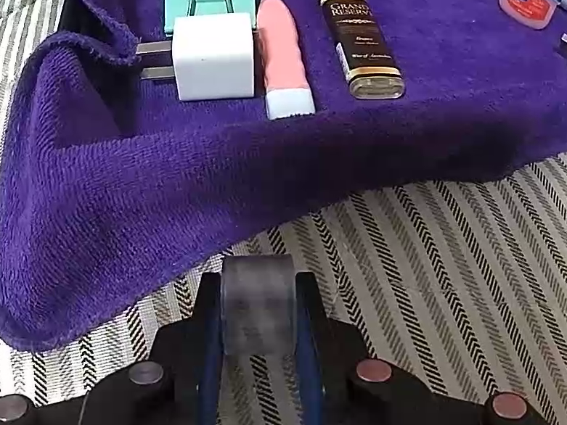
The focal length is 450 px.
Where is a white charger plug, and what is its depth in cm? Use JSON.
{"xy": [210, 59], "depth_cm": 14.8}
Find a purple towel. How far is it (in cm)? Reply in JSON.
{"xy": [264, 164], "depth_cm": 11.8}
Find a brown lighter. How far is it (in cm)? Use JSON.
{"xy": [361, 39], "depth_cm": 17.5}
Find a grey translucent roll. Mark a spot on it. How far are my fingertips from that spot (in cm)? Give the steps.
Where the fingertips would meet: pixel (255, 289), depth ≈ 13.1 cm
Grey translucent roll: pixel (256, 323), depth ≈ 10.9 cm
Forward = object depth − fingertip depth = 10.9 − 13.1 = -2.2 cm
Right of the fingertips ≈ 0.0 cm
Down from the fingertips ≈ 0.4 cm
Distance = √(forward² + right² + down²) = √((-2.2)² + 0.0² + 0.4²) = 2.2 cm
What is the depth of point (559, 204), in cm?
14.3
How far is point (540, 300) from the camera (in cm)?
12.1
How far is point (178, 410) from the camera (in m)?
0.072
